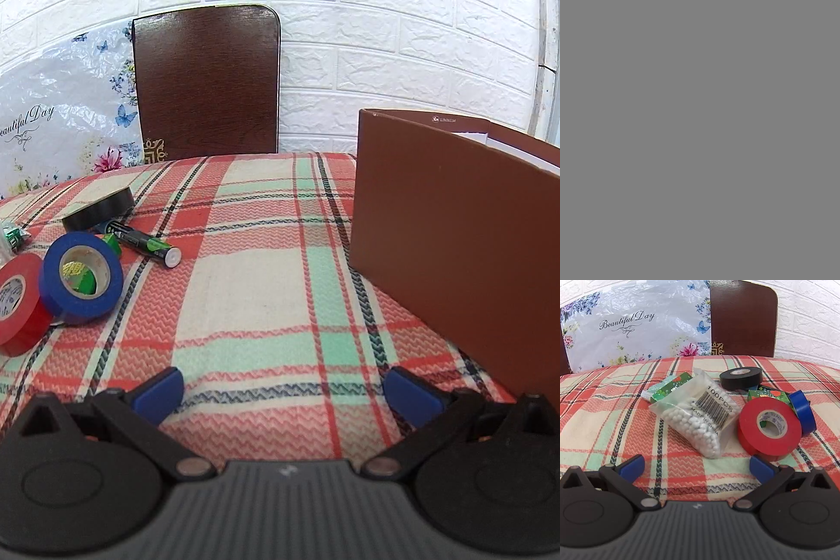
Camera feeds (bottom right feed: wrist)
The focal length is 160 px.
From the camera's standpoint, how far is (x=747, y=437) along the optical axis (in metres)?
0.15

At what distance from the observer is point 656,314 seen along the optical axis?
1.160 ft

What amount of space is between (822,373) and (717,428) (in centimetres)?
42.7

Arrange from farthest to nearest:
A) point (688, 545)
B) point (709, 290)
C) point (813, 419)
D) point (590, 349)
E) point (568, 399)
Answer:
point (590, 349)
point (709, 290)
point (568, 399)
point (813, 419)
point (688, 545)

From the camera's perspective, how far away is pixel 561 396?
0.850ft

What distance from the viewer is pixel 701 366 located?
0.34 meters

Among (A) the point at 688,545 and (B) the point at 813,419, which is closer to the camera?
(A) the point at 688,545

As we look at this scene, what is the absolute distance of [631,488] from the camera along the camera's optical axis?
68mm

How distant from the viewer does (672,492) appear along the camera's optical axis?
0.12 metres

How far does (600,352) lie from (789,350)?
622 millimetres

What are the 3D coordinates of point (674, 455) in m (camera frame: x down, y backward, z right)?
(0.034, -0.152, -0.025)

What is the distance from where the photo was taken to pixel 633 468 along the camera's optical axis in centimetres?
11.1

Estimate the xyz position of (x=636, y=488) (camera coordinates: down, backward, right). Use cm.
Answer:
(3.3, -6.8, -3.1)

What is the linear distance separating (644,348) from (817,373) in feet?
1.63

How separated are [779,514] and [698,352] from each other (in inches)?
17.66

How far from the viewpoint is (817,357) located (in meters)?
0.48

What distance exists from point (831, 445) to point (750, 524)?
0.19 metres

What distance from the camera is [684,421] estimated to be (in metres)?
0.14

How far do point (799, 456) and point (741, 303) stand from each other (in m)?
0.42

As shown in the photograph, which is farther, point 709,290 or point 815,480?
point 709,290

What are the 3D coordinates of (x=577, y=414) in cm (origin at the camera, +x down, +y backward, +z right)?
(-0.9, -20.4, -19.6)

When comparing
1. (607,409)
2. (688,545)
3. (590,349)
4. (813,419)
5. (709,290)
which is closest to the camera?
(688,545)
